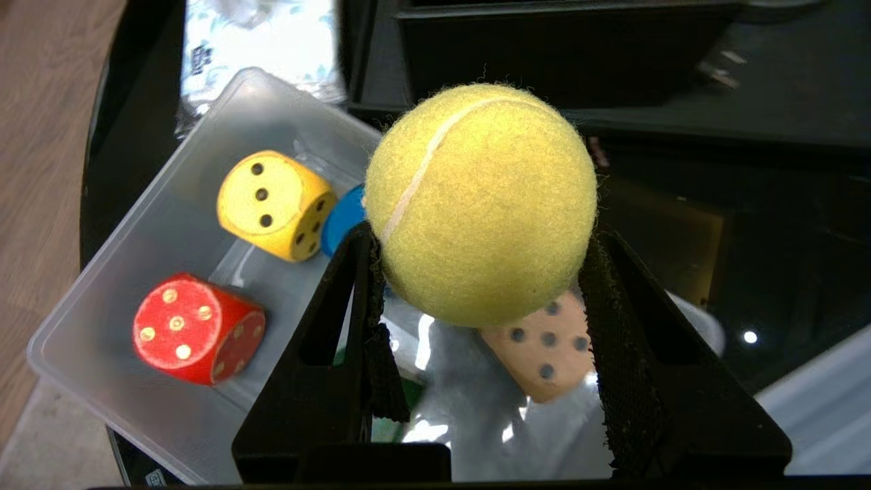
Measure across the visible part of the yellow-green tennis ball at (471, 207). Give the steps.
Real size: about 5.1 cm
Edge pixels: (379, 239), (593, 167)
Size in the image = sqrt((593 - 379)^2 + (239 - 167)^2) = 226 px
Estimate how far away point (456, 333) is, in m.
0.264
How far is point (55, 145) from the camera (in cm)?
79.5
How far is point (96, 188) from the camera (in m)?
0.303
